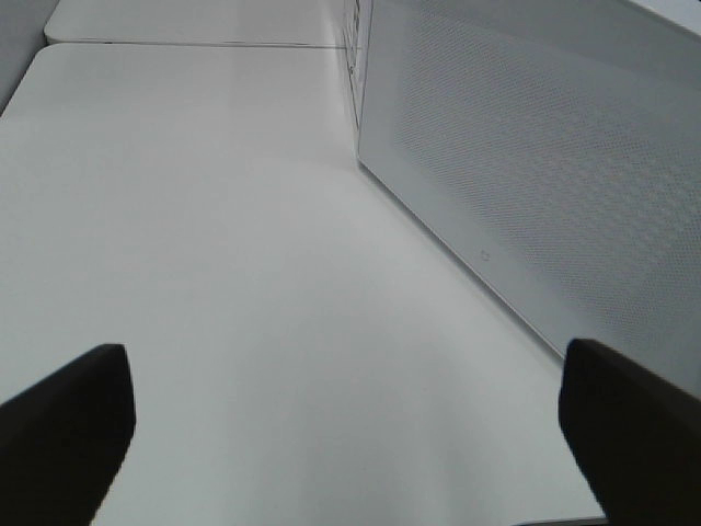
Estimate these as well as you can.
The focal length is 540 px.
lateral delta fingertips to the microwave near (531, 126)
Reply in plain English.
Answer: Compared with the fingertips, the microwave near (531, 126) sits off to the side by 11.8 cm right.
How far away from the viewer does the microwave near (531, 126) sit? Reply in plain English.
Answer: The range from the camera to the microwave near (531, 126) is 34.0 cm.
